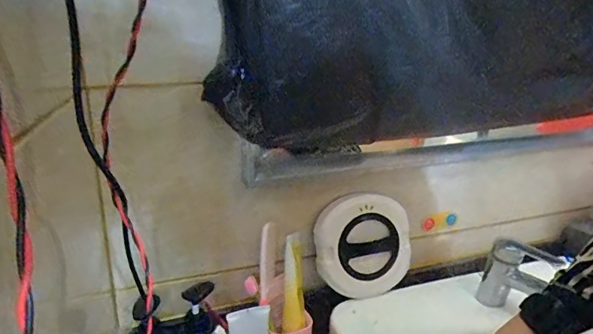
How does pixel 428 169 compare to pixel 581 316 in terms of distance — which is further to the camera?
pixel 428 169

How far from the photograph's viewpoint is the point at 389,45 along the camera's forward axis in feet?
2.339

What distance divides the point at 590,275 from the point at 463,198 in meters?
0.472

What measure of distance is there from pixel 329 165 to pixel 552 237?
0.556 meters

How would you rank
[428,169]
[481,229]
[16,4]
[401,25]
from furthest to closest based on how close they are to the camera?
[481,229], [428,169], [401,25], [16,4]

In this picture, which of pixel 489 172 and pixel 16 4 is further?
pixel 489 172

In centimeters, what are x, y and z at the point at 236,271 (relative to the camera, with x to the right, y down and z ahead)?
(-9.6, 16.7, 71.4)

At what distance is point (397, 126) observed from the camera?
0.740m

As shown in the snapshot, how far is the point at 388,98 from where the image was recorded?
0.726 m

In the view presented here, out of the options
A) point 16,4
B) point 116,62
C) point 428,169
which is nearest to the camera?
point 16,4

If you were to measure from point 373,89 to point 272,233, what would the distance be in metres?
0.276

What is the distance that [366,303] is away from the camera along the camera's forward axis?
73.4 centimetres

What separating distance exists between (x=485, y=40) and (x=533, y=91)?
0.136 meters

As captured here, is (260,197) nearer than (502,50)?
Yes

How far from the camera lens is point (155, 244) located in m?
0.672

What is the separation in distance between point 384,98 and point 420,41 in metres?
0.112

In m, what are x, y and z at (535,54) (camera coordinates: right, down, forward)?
(0.426, -0.200, 0.793)

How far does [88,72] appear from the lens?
595 mm

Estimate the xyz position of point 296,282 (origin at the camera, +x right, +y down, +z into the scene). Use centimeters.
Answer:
(0.1, 17.7, 68.4)

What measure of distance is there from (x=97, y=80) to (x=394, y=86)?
0.450m

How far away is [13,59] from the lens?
0.443 meters

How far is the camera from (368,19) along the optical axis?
689 mm

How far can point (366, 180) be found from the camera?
732 millimetres
